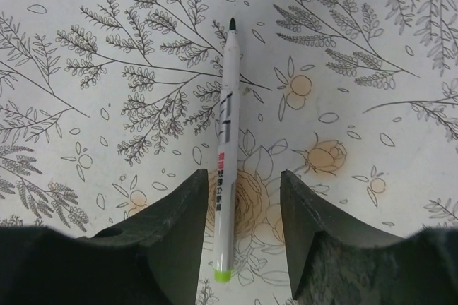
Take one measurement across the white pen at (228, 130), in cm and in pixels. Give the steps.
True size ≈ 13.6 cm
Opposite edges: (222, 282), (233, 18)
Size in pixels = √((233 − 222)² + (282 − 18)²) = 264 px
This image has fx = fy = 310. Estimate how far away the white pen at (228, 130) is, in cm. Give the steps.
Depth = focal length × true size ÷ size in pixels = 310 × 13.6 ÷ 264 = 16.0 cm
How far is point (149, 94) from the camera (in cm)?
16.5
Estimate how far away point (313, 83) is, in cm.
15.5
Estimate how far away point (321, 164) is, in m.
0.158
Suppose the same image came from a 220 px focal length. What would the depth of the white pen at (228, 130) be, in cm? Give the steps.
Depth = focal length × true size ÷ size in pixels = 220 × 13.6 ÷ 264 = 11.3 cm
